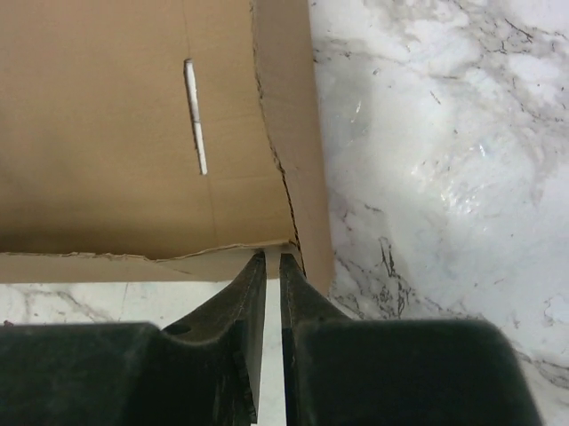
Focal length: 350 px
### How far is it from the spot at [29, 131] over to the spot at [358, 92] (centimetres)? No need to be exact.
approximately 20 cm

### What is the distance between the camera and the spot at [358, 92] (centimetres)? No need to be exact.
approximately 16 cm

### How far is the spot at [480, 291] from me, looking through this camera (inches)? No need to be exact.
approximately 7 in

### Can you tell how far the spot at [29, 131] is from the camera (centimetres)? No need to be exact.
approximately 21 cm

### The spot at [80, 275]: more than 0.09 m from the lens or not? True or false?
true

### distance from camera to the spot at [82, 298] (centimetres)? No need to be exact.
approximately 23 cm

